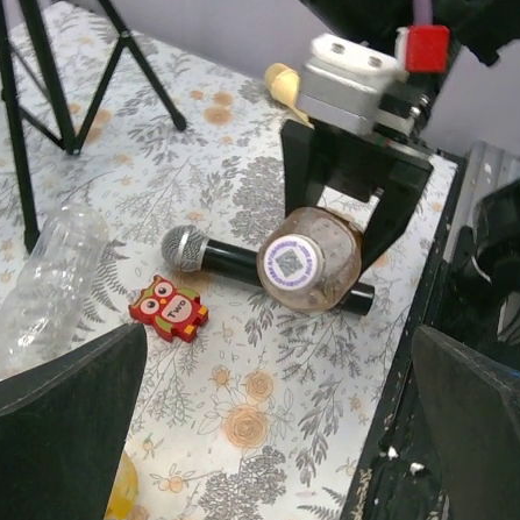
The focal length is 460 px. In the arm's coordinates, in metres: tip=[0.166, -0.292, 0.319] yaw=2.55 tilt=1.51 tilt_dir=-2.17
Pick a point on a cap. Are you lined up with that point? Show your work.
Cap: at (291, 260)
Where the gripper would land if lowered vertically: (224, 504)
Gap right in the image ≈ 0.014 m
Gap up in the image ≈ 0.077 m
Image right, in the arm's axes = (cos(yaw), sin(yaw)) = (cos(2.55), sin(2.55)) = (-0.830, 0.558)
Image up, in the arm's axes = (-sin(yaw), cos(yaw)) = (-0.558, -0.830)
Move = gap right × image right + gap up × image up = 0.014 × (-0.830, 0.558) + 0.077 × (-0.558, -0.830) = (-0.055, -0.056) m
Goal = tip + move = (0.166, -0.292) + (-0.055, -0.056) = (0.111, -0.348) m
Length of the move = √((-0.055)² + (-0.056)²) = 0.078 m
Lined up (within 0.02 m)? 0.078 ≥ 0.02, so no
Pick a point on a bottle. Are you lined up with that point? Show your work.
Bottle: at (33, 328)
Where the gripper would land if lowered vertically: (224, 504)
Gap right in the image ≈ -0.198 m
Gap up in the image ≈ 0.146 m
Image right, in the arm's axes = (cos(yaw), sin(yaw)) = (cos(2.55), sin(2.55)) = (-0.830, 0.558)
Image up, in the arm's axes = (-sin(yaw), cos(yaw)) = (-0.558, -0.830)
Move = gap right × image right + gap up × image up = -0.198 × (-0.830, 0.558) + 0.146 × (-0.558, -0.830) = (0.083, -0.232) m
Goal = tip + move = (0.166, -0.292) + (0.083, -0.232) = (0.249, -0.524) m
Length of the move = √(0.083² + (-0.232)²) = 0.246 m
Lined up (within 0.02 m)? 0.246 ≥ 0.02, so no
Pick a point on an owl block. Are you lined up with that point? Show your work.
Owl block: at (172, 311)
Where the gripper would land if lowered vertically: (224, 504)
Gap right in the image ≈ -0.067 m
Gap up in the image ≈ 0.169 m
Image right, in the arm's axes = (cos(yaw), sin(yaw)) = (cos(2.55), sin(2.55)) = (-0.830, 0.558)
Image up, in the arm's axes = (-sin(yaw), cos(yaw)) = (-0.558, -0.830)
Move = gap right × image right + gap up × image up = -0.067 × (-0.830, 0.558) + 0.169 × (-0.558, -0.830) = (-0.039, -0.178) m
Goal = tip + move = (0.166, -0.292) + (-0.039, -0.178) = (0.127, -0.470) m
Length of the move = √((-0.039)² + (-0.178)²) = 0.182 m
Lined up (within 0.02 m)? 0.182 ≥ 0.02, so no
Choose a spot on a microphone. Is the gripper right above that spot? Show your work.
Microphone: at (189, 250)
Where the gripper would land if lowered vertically: (224, 504)
Gap right in the image ≈ -0.058 m
Gap up in the image ≈ 0.226 m
Image right, in the arm's axes = (cos(yaw), sin(yaw)) = (cos(2.55), sin(2.55)) = (-0.830, 0.558)
Image up, in the arm's axes = (-sin(yaw), cos(yaw)) = (-0.558, -0.830)
Move = gap right × image right + gap up × image up = -0.058 × (-0.830, 0.558) + 0.226 × (-0.558, -0.830) = (-0.078, -0.220) m
Goal = tip + move = (0.166, -0.292) + (-0.078, -0.220) = (0.088, -0.512) m
Length of the move = √((-0.078)² + (-0.220)²) = 0.233 m
Lined up (within 0.02 m)? 0.233 ≥ 0.02, so no
